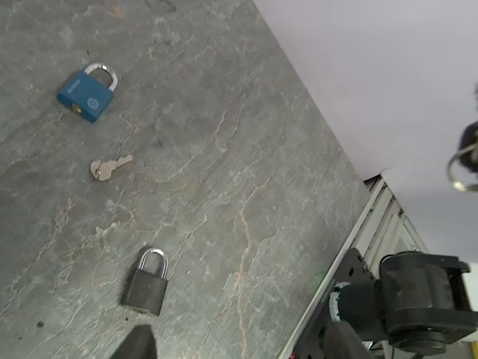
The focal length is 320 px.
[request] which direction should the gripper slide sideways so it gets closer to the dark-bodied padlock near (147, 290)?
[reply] left
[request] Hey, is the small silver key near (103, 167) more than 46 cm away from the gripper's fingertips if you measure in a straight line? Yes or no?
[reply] no
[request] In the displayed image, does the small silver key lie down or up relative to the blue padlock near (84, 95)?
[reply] down
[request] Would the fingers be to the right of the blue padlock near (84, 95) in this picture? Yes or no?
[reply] yes
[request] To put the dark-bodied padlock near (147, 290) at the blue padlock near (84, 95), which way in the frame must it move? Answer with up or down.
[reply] up
